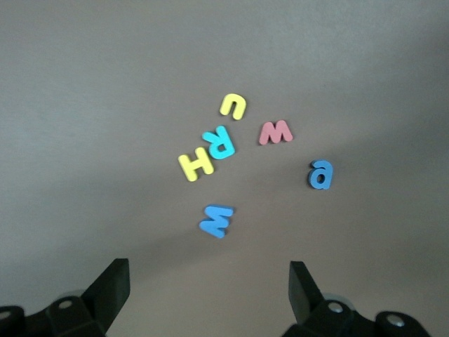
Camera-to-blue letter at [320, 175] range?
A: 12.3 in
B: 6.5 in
A: 12.3 in
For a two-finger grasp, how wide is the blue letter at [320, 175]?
1.0 in
